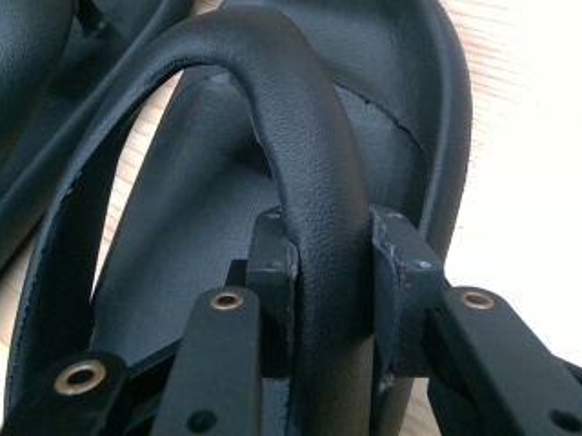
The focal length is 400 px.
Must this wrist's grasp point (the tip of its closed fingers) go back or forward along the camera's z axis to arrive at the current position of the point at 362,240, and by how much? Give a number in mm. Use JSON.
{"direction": "back", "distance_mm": 28}

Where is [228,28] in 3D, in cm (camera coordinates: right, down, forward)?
(-1.5, -4.7, 9.7)

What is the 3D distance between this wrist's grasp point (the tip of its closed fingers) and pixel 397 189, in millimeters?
34

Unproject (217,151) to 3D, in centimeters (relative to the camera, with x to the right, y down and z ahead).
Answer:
(-3.0, -2.7, 16.2)

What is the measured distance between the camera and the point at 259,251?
3.09 inches

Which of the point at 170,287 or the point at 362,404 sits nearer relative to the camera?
the point at 362,404

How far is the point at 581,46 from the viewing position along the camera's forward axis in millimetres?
145

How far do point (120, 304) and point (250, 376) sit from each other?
4.94 inches

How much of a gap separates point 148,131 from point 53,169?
0.05 m

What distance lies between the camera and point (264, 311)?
0.242ft

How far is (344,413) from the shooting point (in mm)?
81

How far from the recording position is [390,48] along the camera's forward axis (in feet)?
0.49

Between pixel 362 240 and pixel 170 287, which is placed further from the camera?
pixel 170 287

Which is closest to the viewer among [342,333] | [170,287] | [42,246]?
[342,333]

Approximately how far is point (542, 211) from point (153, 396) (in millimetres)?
131

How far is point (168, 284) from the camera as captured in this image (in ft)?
0.50

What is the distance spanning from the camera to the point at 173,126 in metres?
0.17

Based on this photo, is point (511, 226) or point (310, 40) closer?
point (511, 226)

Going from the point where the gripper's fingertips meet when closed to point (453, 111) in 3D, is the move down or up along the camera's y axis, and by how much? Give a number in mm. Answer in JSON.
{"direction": "up", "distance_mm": 40}

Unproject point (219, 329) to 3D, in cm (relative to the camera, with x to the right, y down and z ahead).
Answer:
(-1.1, 1.8, 6.3)

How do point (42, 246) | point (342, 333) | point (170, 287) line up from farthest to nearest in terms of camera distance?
point (170, 287), point (42, 246), point (342, 333)

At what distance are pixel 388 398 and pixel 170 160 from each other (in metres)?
0.12

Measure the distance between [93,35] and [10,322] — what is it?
5.51 inches

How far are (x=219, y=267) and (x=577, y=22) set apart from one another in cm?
16.5

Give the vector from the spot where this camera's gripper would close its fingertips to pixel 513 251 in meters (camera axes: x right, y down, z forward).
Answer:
(0.064, 0.005, 0.018)

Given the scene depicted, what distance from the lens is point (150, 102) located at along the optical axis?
182 millimetres

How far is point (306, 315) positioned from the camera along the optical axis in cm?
7.9
